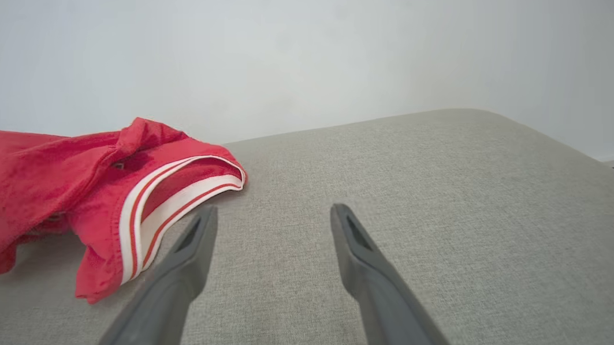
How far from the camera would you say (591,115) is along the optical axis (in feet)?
2.264

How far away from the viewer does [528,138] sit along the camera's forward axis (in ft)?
1.195

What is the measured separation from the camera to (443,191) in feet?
0.889

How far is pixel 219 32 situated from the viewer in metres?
0.555

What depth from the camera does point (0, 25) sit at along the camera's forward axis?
0.501 metres

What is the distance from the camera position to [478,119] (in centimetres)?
44.6

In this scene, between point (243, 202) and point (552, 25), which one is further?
point (552, 25)

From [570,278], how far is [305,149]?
0.924 feet

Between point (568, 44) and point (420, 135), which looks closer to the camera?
point (420, 135)

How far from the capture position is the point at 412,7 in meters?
0.572

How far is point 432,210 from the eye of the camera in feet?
0.813

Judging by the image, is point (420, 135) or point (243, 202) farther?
point (420, 135)

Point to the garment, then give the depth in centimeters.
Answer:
[58,189], 19.7 centimeters

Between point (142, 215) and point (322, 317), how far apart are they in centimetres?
16.8

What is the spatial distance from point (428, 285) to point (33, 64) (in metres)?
0.778

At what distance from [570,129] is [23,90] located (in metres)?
1.222

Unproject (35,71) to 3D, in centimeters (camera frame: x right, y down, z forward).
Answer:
(-55.1, -21.0, 54.2)

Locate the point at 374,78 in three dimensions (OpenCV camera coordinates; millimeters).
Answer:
(137, -191, 620)
